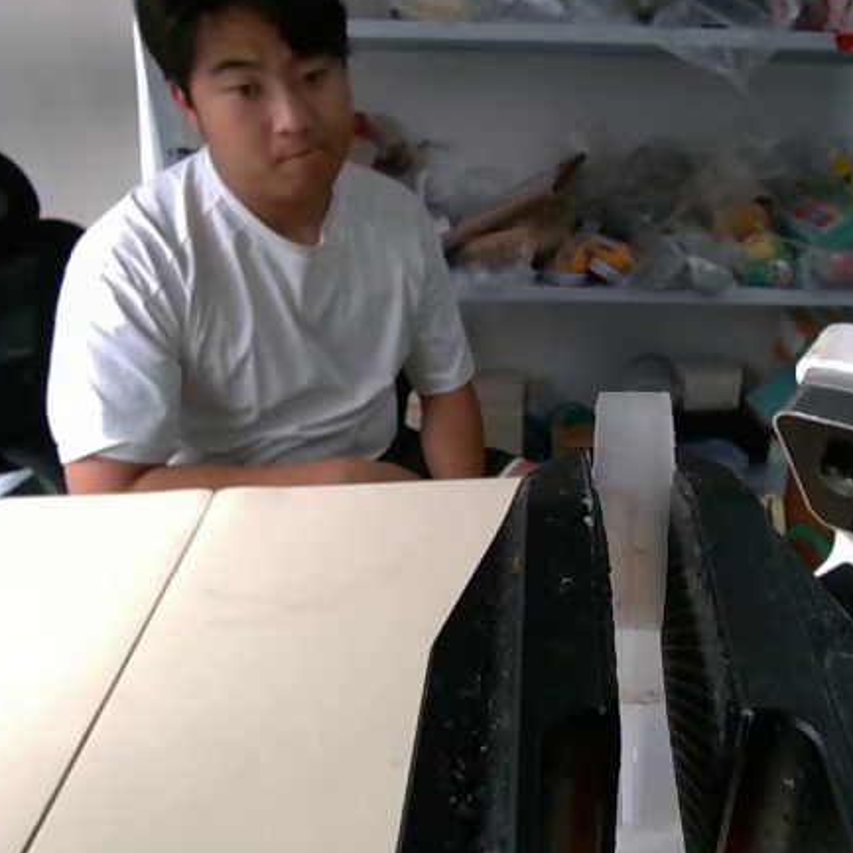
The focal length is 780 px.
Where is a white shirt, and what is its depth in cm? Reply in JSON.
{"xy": [217, 341], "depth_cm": 86.7}
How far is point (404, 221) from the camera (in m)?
1.02
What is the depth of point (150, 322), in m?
0.81
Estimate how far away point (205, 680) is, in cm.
42.8
